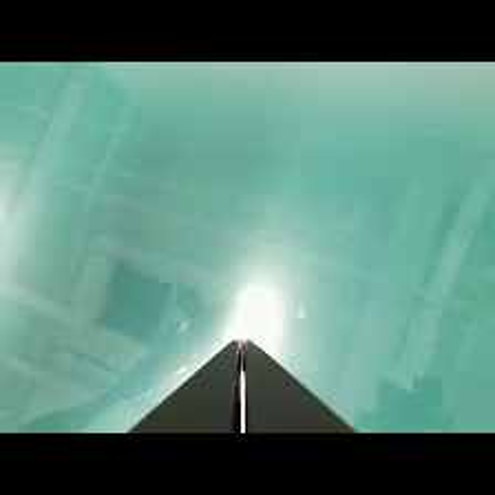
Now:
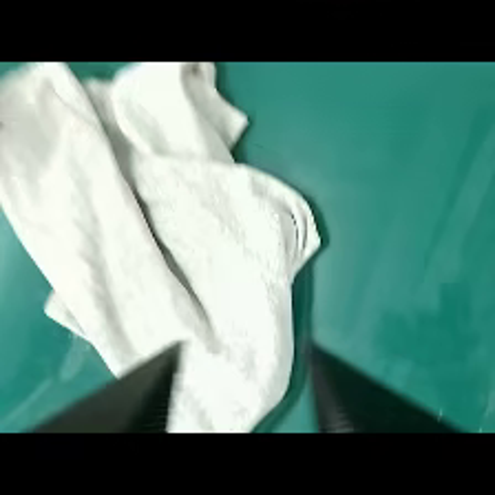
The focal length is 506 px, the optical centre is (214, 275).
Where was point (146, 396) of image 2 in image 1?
on the gripper
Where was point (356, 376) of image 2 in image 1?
on the gripper
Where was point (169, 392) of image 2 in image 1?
on the gripper
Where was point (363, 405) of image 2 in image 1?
on the gripper
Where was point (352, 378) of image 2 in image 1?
on the gripper
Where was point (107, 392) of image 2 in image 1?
on the gripper
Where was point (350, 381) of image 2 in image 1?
on the gripper
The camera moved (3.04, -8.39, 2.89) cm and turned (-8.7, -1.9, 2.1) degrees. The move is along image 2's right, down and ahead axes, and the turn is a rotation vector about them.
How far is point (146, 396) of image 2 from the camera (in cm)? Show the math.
Match in image 1: it moves with the camera, so can't triangulate
Estimated depth ≈ 12.9 cm
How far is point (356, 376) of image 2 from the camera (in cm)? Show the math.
Match in image 1: it moves with the camera, so can't triangulate
Estimated depth ≈ 13.3 cm
